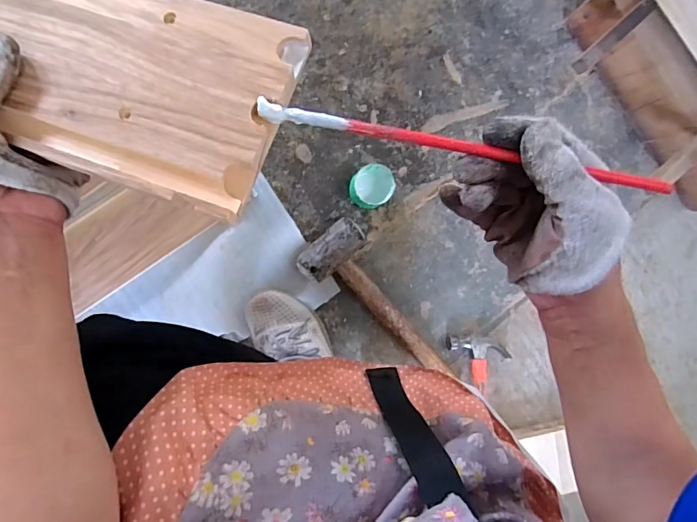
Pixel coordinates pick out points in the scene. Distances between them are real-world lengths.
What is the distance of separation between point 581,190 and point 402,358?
544 millimetres

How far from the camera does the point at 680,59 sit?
67.6 centimetres

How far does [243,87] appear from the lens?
9.90 inches

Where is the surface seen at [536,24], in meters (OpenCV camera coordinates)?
(0.325, -0.411, 0.768)

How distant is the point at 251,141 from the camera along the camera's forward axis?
0.24m

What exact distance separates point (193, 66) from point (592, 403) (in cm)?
33.5

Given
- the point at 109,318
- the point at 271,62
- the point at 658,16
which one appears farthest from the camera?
the point at 658,16

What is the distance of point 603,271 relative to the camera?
0.822 ft

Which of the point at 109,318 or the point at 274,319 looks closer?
the point at 109,318

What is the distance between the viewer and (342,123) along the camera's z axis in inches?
9.94

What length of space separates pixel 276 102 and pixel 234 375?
0.22 metres

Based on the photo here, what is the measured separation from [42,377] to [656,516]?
0.39 m

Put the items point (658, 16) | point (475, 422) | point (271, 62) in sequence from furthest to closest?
point (658, 16), point (475, 422), point (271, 62)

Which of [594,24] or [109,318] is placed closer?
[109,318]

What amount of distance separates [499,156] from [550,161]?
0.03 meters

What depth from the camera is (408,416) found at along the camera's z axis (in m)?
0.39

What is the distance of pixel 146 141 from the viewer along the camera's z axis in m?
0.25

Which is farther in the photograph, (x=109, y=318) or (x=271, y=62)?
(x=109, y=318)

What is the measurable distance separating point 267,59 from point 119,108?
0.09 meters

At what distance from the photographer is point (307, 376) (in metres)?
0.40

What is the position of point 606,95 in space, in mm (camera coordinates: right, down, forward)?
(459, -295, 788)

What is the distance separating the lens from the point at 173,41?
0.853 ft

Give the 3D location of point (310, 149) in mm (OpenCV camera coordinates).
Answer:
(-62, -181, 717)
